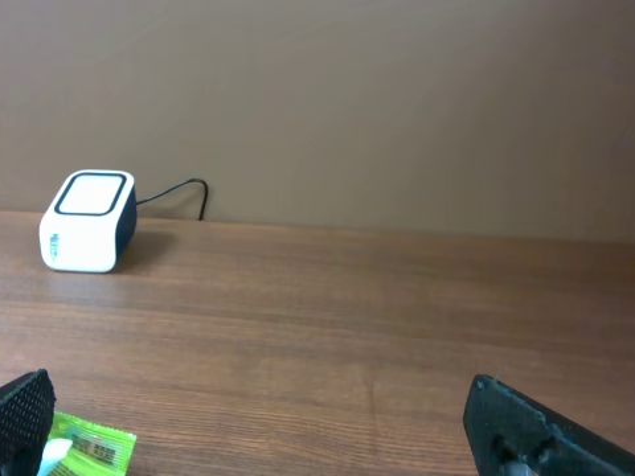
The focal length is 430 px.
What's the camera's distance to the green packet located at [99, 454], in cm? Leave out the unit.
27.6

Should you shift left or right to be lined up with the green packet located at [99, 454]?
left

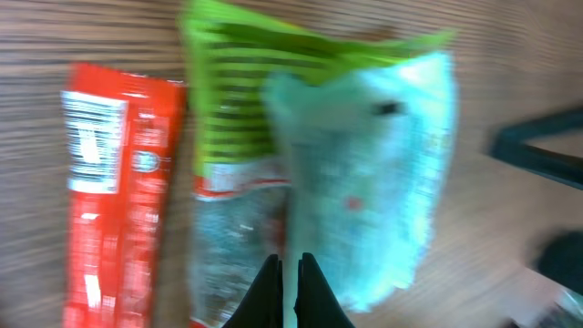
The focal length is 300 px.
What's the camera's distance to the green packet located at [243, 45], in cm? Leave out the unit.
10.0

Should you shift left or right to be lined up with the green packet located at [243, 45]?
left

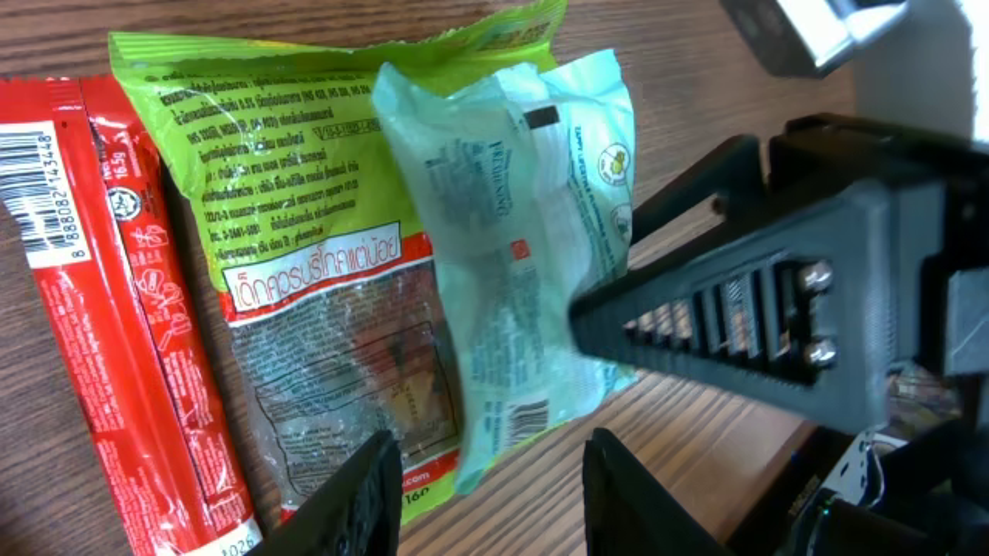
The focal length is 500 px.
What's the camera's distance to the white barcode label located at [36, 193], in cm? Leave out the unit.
11.3

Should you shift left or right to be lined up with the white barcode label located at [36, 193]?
left

